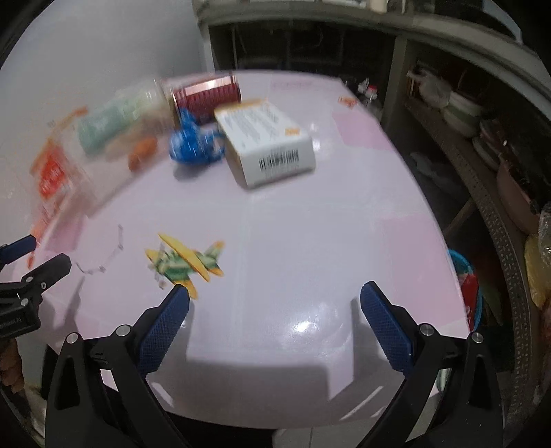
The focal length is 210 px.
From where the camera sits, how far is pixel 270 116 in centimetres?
20.7

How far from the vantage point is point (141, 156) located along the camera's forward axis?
0.216 meters

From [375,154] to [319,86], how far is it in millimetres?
258

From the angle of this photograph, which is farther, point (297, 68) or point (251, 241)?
point (297, 68)

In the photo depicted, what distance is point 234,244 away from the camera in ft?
0.501

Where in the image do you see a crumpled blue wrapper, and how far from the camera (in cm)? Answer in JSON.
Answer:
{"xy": [195, 145], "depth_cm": 18.0}

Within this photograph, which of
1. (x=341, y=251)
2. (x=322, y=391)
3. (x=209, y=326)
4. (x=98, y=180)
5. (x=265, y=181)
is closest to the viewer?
(x=322, y=391)

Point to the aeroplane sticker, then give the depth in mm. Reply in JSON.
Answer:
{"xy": [186, 262], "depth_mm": 145}

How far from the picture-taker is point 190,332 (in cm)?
11.5

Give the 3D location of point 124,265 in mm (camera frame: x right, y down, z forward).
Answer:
(-123, 31, 143)

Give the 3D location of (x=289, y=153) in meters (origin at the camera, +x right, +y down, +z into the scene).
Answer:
(0.015, -0.066, 0.179)

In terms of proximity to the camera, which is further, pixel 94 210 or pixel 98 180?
pixel 98 180

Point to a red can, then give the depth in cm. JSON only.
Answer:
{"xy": [207, 97], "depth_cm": 23.5}

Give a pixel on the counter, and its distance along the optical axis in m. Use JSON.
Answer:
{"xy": [310, 241], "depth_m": 0.152}

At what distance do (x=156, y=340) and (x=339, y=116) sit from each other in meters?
0.328

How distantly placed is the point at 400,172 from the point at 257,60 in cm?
158.6

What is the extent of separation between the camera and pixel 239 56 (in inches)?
46.69

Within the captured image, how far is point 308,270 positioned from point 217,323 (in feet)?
0.224

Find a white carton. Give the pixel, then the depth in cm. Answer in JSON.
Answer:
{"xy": [272, 148], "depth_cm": 17.3}

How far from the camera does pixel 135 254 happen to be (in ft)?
0.489

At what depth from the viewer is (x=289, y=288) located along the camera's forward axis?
13.2 cm

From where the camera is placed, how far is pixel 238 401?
90 mm
